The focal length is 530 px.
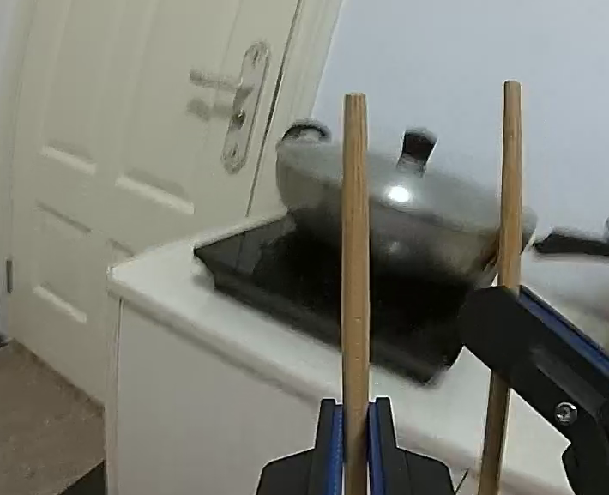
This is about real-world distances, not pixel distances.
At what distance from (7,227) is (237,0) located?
97.1cm

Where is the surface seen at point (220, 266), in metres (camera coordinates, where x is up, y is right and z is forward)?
(-0.018, -0.082, 0.515)

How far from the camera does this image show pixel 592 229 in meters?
0.734

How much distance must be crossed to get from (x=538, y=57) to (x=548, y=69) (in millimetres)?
24

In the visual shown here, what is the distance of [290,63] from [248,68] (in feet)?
0.285

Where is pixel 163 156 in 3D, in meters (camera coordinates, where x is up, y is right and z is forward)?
(0.192, -0.297, 1.082)

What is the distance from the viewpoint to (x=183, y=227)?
3.592 feet

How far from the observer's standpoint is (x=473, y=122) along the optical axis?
78.6cm

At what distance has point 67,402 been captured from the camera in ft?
4.447

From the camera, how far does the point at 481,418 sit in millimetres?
433

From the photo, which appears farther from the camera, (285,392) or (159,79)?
(159,79)

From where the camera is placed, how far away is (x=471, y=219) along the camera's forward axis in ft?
1.643

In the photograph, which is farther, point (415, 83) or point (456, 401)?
point (415, 83)

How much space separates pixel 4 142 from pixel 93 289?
52.0 cm

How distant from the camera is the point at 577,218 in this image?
742 mm

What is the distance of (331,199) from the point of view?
52.0 cm

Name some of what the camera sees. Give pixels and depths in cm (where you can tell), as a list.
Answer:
- white counter (214, 337): 47.4 cm
- lidded wok (394, 217): 49.0 cm
- black hob (283, 277): 52.2 cm
- cream door (146, 97): 107.2 cm
- wooden chopstick (356, 251)

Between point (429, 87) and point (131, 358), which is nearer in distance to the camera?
point (131, 358)
